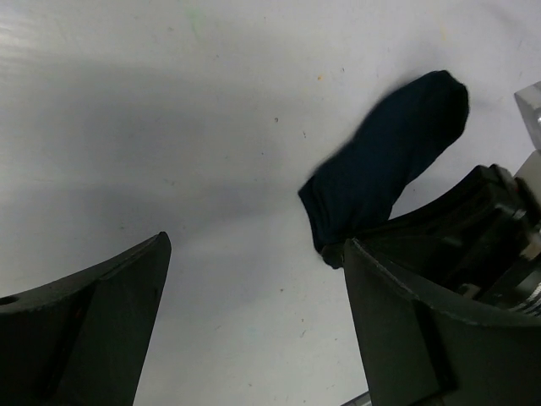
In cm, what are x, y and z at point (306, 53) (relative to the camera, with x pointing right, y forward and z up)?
(2.4, 21.0, 9.6)

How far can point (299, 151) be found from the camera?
227 mm

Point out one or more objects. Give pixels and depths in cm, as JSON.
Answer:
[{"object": "worktop", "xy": [169, 126], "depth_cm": 17.4}]

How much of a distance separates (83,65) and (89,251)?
0.090 metres

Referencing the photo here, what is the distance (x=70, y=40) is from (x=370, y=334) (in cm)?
16.9

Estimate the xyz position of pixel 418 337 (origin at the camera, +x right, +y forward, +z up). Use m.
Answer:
(0.034, 0.075, -0.030)

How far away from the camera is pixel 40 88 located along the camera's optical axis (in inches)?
5.52

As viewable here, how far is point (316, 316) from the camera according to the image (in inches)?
11.28

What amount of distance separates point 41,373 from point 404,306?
83 mm

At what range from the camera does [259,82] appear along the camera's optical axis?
19.7 cm

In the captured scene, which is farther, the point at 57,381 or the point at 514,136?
the point at 514,136

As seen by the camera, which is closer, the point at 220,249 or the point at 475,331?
the point at 475,331

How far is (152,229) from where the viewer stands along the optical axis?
184 mm

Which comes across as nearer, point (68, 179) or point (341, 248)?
point (68, 179)

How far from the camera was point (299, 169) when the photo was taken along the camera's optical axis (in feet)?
0.760

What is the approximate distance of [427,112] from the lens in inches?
10.85

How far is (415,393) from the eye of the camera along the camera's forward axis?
77 millimetres

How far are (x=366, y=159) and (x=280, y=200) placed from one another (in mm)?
78
